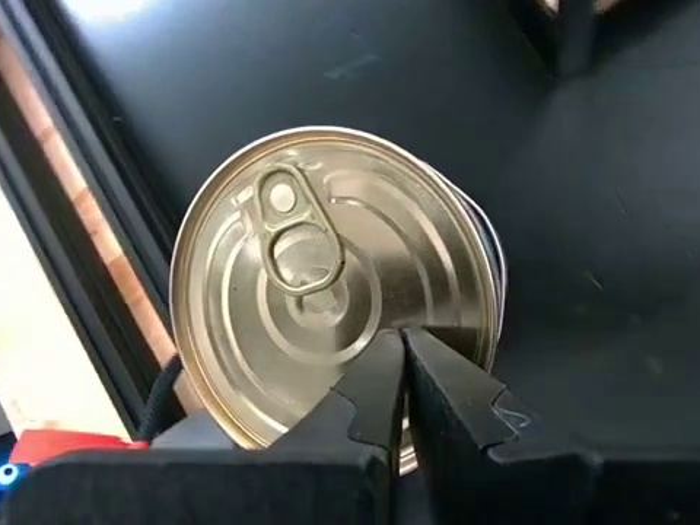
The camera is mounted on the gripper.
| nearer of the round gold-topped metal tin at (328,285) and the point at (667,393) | the round gold-topped metal tin at (328,285) |
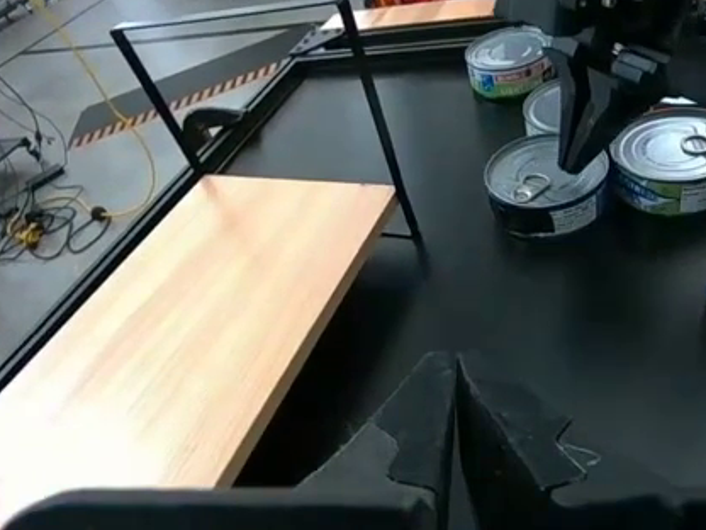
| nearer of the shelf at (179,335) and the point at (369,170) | the shelf at (179,335) |
